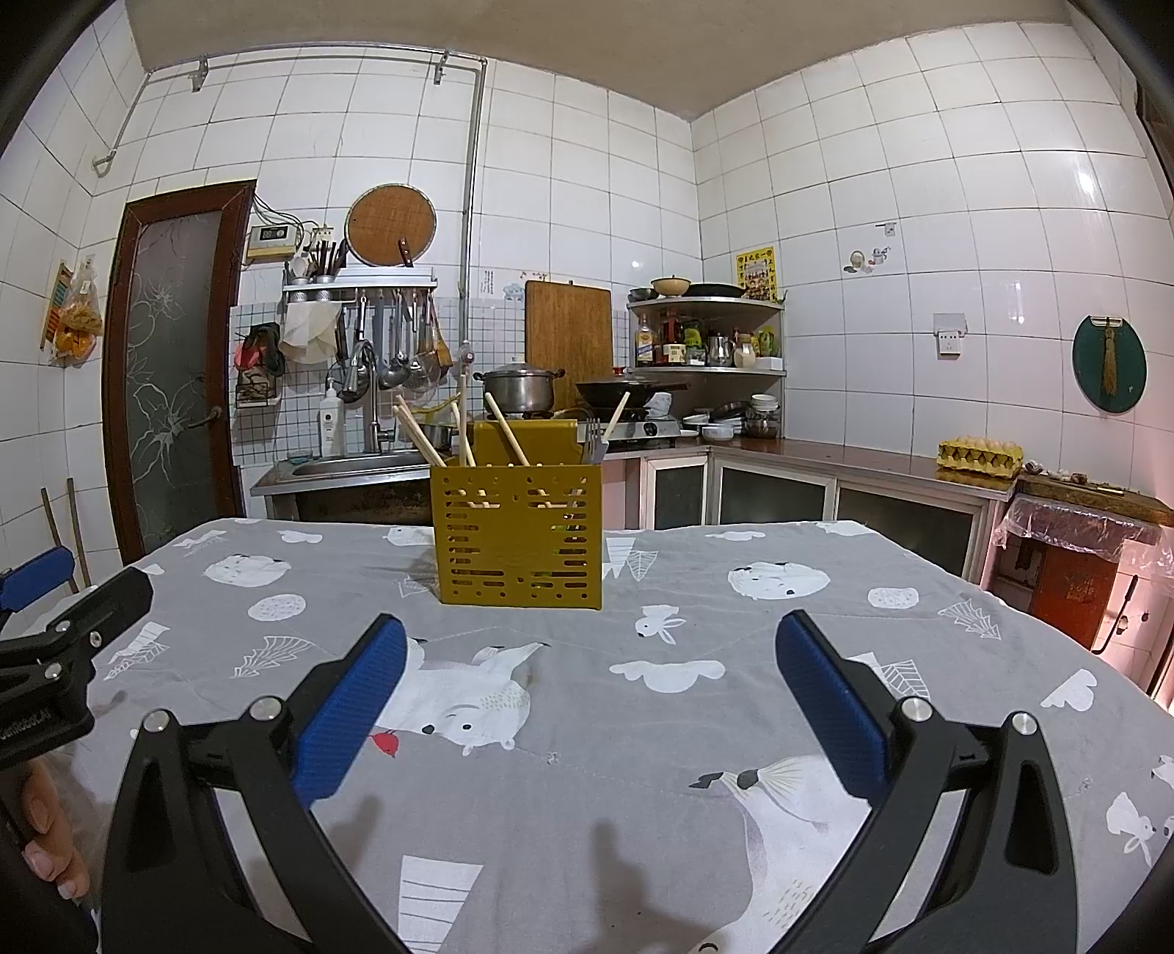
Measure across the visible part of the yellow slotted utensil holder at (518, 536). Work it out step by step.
Physical size ~ 14.7 cm
Edges: (434, 537), (602, 537)
Apparent size = 602 - 434 = 168 px
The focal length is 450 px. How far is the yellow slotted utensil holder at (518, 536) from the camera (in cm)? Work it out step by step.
Depth = focal length * physical size / apparent size = 450 * 14.7 / 168 = 39.4 cm
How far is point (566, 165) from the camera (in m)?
1.745
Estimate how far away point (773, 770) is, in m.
0.183
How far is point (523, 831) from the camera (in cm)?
15.3
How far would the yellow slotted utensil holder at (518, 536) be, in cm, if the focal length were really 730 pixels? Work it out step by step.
Depth = focal length * physical size / apparent size = 730 * 14.7 / 168 = 63.9 cm
